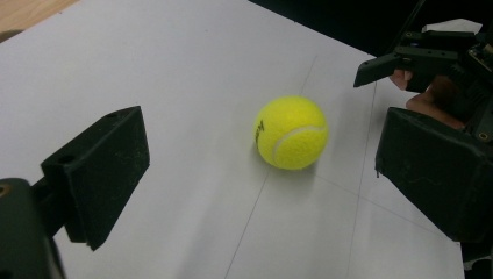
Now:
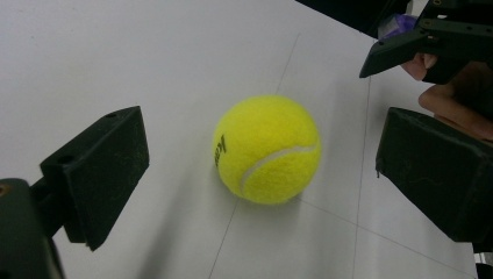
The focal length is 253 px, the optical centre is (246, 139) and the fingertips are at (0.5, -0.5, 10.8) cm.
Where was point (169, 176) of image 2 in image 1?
[221, 152]
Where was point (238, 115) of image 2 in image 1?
[272, 107]
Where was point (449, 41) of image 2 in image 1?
[417, 61]
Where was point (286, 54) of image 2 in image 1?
[306, 71]
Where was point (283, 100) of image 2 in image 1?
[302, 98]
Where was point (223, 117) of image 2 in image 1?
[261, 110]
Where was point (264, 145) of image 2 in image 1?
[289, 124]
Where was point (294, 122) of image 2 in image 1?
[309, 111]
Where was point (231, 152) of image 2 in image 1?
[268, 130]
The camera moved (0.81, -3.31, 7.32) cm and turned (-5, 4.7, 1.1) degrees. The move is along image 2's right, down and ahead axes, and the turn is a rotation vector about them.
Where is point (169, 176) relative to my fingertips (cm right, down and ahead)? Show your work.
In image 1: (221, 152)
Lens distortion: small
Without the rotation = (221, 152) rotated by (5, -4.7, -1.1) degrees = (200, 131)
Shift in y = 131 - 176 = -45 px
Pixels from centre = 131 - 139 = -8 px
Depth = (focal length * move down - pixels from centre * move ahead) / shift = (253 * (-3.31) - (-8) * 7.32) / (-45) = (-837.43 - (-58.56)) / (-45) = -778.87 / (-45) = 17.3 cm
Right of the camera = (x - centre x) * depth / focal length = (169 - 246) * 17.3 / 253 = -5.3 cm
Down from the camera = (y - centre y) * depth / focal length = (176 - 139) * 17.3 / 253 = 2.5 cm
Offset = (right, down, depth) - fingertips = (-5.3, 2.5, 17.3) - (0.5, -0.5, 10.8) = (-5.8, 3.0, 6.5) cm
Between the fingers? no
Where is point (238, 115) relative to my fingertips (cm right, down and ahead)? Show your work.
In image 1: (272, 107)
Lens distortion: small
Without the rotation = (272, 107) rotated by (5, -4.7, -1.1) degrees = (251, 84)
Shift in y = 84 - 115 = -31 px
Pixels from centre = 84 - 139 = -55 px
Depth = (focal length * move down - pixels from centre * move ahead) / shift = (253 * (-3.31) - (-55) * 7.32) / (-31) = (-837.43 - (-402.6)) / (-31) = -434.83 / (-31) = 14.0 cm
Right of the camera = (x - centre x) * depth / focal length = (238 - 246) * 14.0 / 253 = -0.4 cm
Down from the camera = (y - centre y) * depth / focal length = (115 - 139) * 14.0 / 253 = -1.3 cm
Offset = (right, down, depth) - fingertips = (-0.4, -1.3, 14.0) - (0.5, -0.5, 10.8) = (-0.9, -0.8, 3.2) cm
Between the fingers? no
